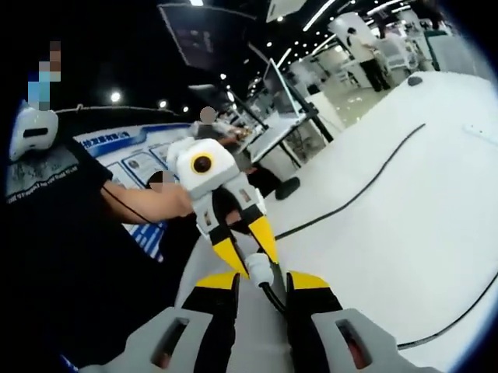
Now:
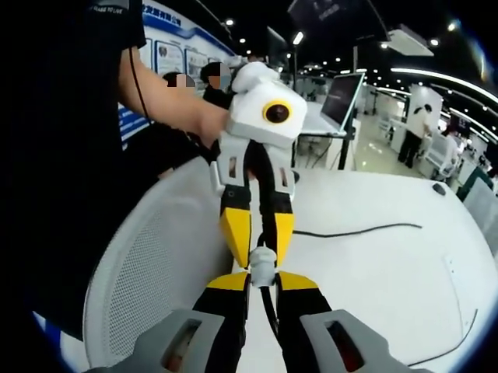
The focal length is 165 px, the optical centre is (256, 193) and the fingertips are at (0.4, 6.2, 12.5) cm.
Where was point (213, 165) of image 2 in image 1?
[197, 227]
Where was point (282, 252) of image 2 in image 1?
[270, 250]
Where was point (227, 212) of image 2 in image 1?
[215, 248]
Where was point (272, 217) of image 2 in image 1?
[249, 230]
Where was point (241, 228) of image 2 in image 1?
[228, 252]
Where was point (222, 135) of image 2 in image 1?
[192, 204]
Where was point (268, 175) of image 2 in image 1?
[234, 204]
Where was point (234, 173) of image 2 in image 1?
[210, 221]
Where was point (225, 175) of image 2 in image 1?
[205, 227]
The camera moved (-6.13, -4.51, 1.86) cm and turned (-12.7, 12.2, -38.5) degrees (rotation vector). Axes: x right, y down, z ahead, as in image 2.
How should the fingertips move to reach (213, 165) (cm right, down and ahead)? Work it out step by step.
In image 1: (197, 227)
Lens distortion: small
Corrected for the turn = (197, 227) rotated by (12.7, -12.2, 38.5) degrees = (158, 133)
Shift in x = 158 - 213 = -55 px
Pixels from centre = 158 - 256 = -98 px
Depth = (focal length * move right - pixels from centre * move ahead) / shift = (165 * (-6.13) - (-98) * 1.86) / (-55) = (-1011.45 - (-182.28)) / (-55) = -829.17 / (-55) = 15.1 cm
Right of the camera: about -4.1 cm
Down from the camera: about -2.6 cm
Offset = (right, down, depth) - fingertips = (-4.1, -2.6, 15.1) - (0.4, 6.2, 12.5) = (-4.5, -8.8, 2.6) cm
Between the fingers? no
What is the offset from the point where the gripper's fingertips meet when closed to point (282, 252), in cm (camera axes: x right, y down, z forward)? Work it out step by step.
In image 1: (270, 250)
Lens distortion: small
Corrected for the turn = (270, 250) rotated by (12.7, -12.2, 38.5) degrees = (211, 200)
Shift in x = 211 - 282 = -71 px
Pixels from centre = 211 - 256 = -45 px
Depth = (focal length * move right - pixels from centre * move ahead) / shift = (165 * (-6.13) - (-45) * 1.86) / (-71) = (-1011.45 - (-83.7)) / (-71) = -927.75 / (-71) = 13.1 cm
Right of the camera: about 2.1 cm
Down from the camera: about 4.9 cm
Offset = (right, down, depth) - fingertips = (2.1, 4.9, 13.1) - (0.4, 6.2, 12.5) = (1.7, -1.3, 0.6) cm
Between the fingers? maybe
